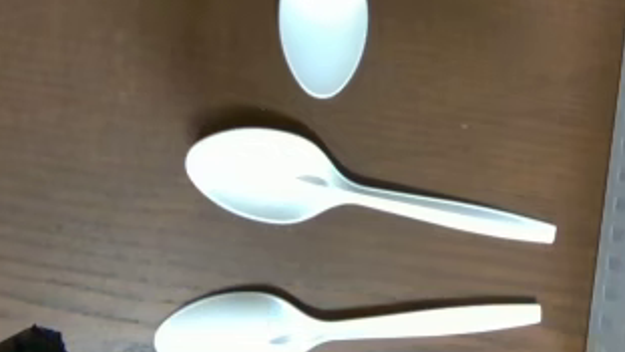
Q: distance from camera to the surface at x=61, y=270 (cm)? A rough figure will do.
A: about 27 centimeters
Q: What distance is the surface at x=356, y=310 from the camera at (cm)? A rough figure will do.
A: about 29 centimeters
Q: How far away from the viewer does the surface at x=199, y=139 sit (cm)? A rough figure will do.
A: about 28 centimeters
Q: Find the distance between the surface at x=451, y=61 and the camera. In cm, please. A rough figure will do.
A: about 29 centimeters
